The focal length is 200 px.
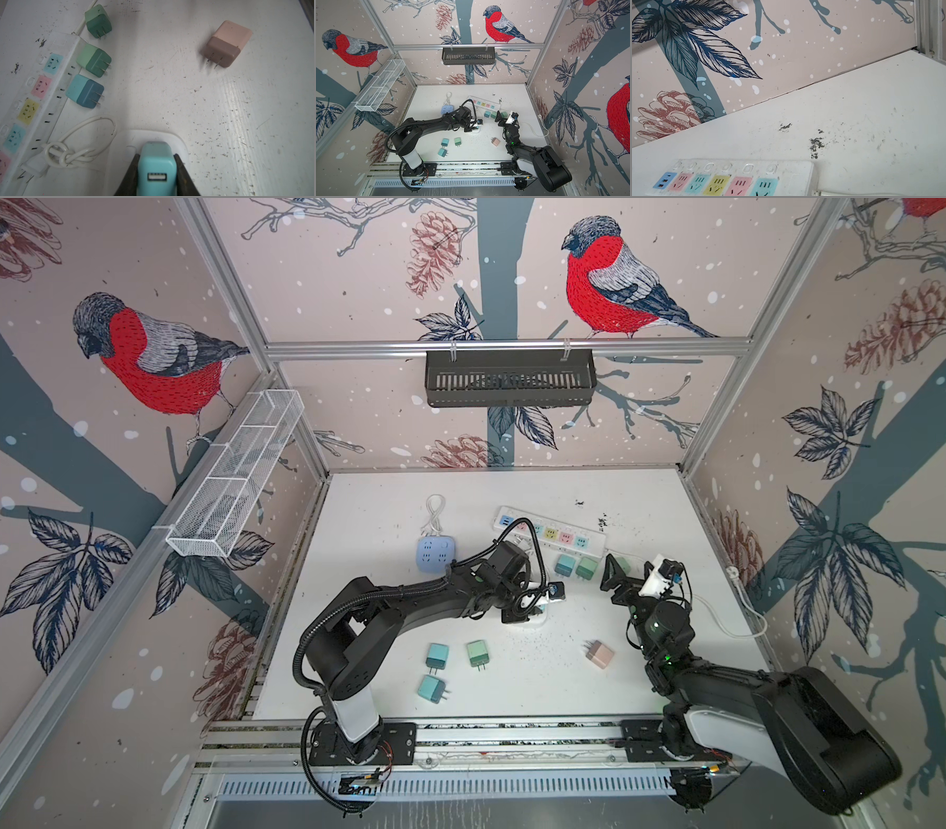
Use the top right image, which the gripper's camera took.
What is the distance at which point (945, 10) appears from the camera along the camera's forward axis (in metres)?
0.465

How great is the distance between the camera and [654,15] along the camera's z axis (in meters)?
0.488

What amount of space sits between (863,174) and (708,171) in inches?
9.52

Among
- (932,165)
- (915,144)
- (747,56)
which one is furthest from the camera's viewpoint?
(747,56)

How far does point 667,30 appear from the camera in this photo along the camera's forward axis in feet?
1.653

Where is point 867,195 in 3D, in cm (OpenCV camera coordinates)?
(9.2, 10.9, 24.7)

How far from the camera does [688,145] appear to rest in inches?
19.00

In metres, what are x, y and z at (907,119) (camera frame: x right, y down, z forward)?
(0.185, 0.031, 0.332)

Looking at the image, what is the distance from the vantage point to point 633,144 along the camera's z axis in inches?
24.85

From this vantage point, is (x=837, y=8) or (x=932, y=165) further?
(x=837, y=8)

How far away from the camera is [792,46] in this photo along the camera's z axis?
54.2 centimetres

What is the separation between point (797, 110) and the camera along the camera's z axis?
457 mm

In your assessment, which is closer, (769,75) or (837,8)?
(837,8)

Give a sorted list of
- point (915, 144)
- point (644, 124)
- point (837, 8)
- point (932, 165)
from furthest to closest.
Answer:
point (644, 124)
point (837, 8)
point (915, 144)
point (932, 165)

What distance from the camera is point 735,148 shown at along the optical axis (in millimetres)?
413

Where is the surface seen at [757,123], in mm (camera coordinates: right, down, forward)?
(-76, 56, 465)

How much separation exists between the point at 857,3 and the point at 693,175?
504mm

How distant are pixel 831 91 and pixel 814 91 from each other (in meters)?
0.046

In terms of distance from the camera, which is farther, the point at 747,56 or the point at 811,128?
the point at 747,56

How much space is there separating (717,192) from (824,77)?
399mm

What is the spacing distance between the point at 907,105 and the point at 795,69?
291 mm

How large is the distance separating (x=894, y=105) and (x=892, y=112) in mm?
20

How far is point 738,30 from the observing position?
0.518 meters
